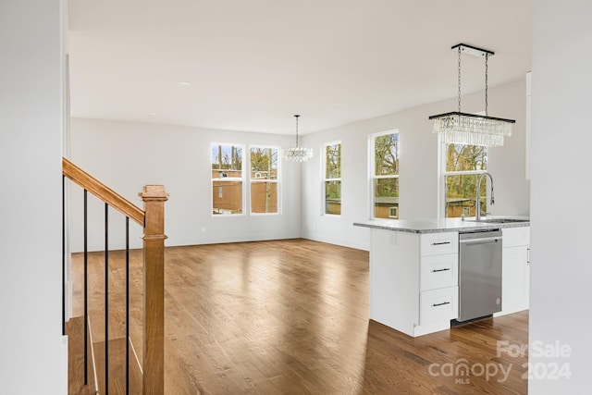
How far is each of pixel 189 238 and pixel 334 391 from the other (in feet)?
22.2

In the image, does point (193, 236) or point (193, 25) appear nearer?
point (193, 25)

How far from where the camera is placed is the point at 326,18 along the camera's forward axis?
322 centimetres

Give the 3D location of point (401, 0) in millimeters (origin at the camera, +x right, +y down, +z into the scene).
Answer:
(794, -1477, 2922)

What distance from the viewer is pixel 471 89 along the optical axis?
552 centimetres

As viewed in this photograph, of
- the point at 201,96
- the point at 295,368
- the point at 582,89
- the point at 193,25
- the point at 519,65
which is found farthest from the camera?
the point at 201,96

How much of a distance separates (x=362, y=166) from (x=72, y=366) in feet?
21.4

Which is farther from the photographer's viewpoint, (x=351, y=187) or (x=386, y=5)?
(x=351, y=187)

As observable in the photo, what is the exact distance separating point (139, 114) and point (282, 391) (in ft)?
20.4

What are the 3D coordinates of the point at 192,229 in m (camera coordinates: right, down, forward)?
(-2.28, 0.72, 8.61)

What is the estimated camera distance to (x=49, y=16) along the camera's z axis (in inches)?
56.6

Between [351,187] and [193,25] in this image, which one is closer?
[193,25]

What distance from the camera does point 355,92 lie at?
18.5 ft

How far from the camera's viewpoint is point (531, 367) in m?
1.46

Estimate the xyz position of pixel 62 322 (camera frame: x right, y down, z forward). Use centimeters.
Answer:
(-90, 48, 150)

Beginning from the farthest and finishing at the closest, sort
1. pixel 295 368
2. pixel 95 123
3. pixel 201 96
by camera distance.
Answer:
pixel 95 123, pixel 201 96, pixel 295 368

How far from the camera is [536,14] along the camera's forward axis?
141 cm

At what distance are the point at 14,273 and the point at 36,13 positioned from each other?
37.4 inches

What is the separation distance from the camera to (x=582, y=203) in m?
1.31

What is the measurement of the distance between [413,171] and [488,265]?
323 centimetres

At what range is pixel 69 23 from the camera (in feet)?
11.0

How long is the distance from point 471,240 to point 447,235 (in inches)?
12.2

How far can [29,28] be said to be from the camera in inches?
55.9
